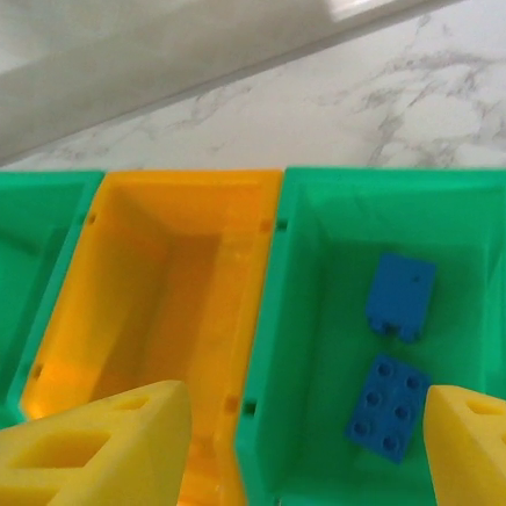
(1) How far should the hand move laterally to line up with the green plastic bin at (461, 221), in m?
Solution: 0.084 m to the right
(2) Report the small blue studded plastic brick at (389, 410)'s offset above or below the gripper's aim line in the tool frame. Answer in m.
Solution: 0.113 m down
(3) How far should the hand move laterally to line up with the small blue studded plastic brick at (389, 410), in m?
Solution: 0.042 m to the right
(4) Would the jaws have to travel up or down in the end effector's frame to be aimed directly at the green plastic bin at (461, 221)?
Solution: Down
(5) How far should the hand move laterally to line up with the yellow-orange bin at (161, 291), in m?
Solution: 0.105 m to the left
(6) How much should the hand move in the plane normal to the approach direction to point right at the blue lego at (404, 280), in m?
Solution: 0.052 m to the right / 0.058 m down
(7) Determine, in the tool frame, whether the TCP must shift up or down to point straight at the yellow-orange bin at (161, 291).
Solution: Down
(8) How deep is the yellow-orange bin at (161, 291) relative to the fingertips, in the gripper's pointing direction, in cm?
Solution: Approximately 20.8 cm
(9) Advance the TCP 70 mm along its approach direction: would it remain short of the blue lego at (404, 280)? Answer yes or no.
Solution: Yes
